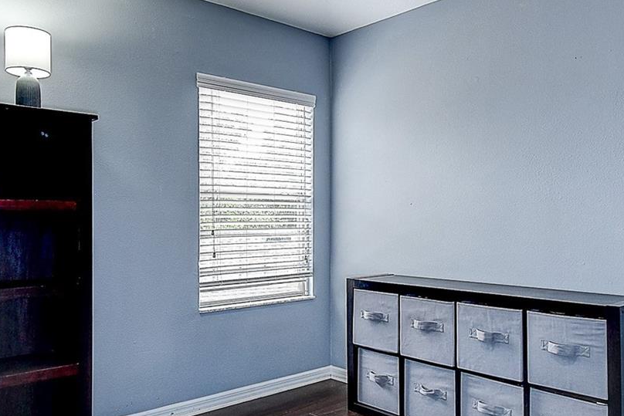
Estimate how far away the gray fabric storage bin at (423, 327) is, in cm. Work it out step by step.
Endpoints: (427, 298), (427, 362)
True size ~ 34.1 cm
Apparent size = 362 - 298 = 64 px
Focal length ~ 580 px
Depth = focal length * true size / apparent size = 580 * 34.1 / 64 = 309.0 cm
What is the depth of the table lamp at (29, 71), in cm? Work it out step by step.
Endpoints: (27, 26), (27, 106)
True size ~ 36.1 cm
Apparent size = 106 - 26 = 80 px
Depth = focal length * true size / apparent size = 580 * 36.1 / 80 = 261.7 cm
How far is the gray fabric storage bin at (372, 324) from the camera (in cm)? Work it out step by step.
Endpoints: (376, 291), (376, 350)
True size ~ 34.5 cm
Apparent size = 350 - 291 = 59 px
Depth = focal length * true size / apparent size = 580 * 34.5 / 59 = 339.2 cm
